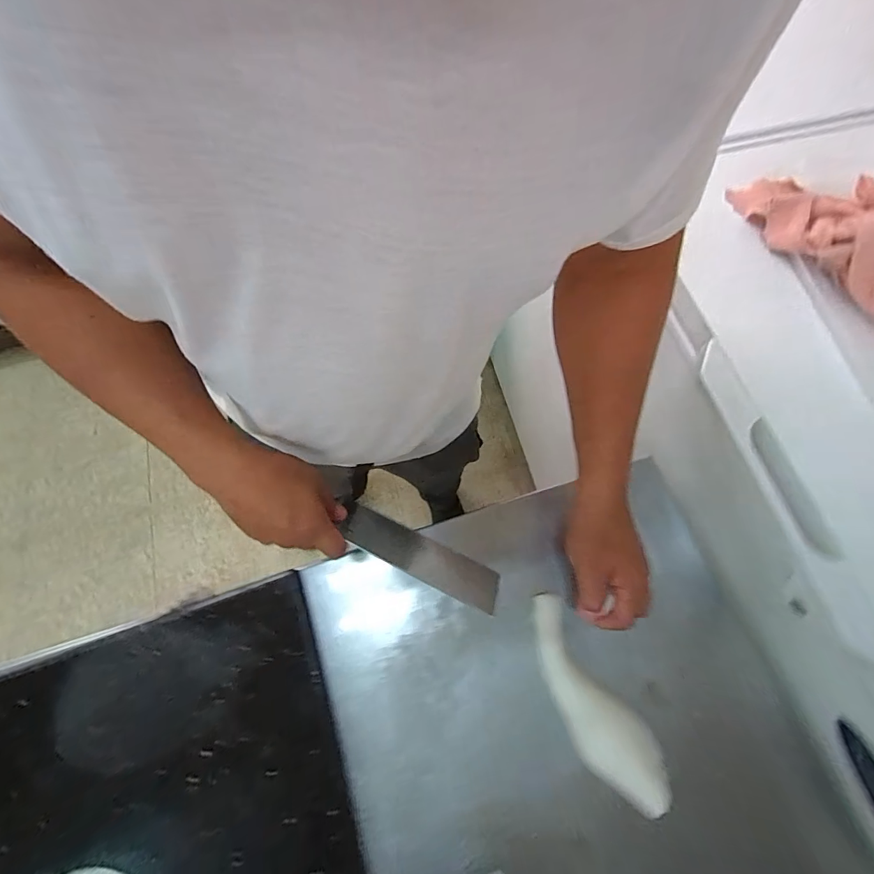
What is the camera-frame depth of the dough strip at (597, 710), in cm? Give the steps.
Edges: (533, 611), (669, 811)
Physical size across the line of sight ≈ 23.5 cm
Size in the image = √((669 - 533)² + (811 - 611)²) = 242 px
Focal length ≈ 400 px
Distance from the camera = focal length · physical size / size in the image = 400 · 23.5 / 242 = 38.8 cm
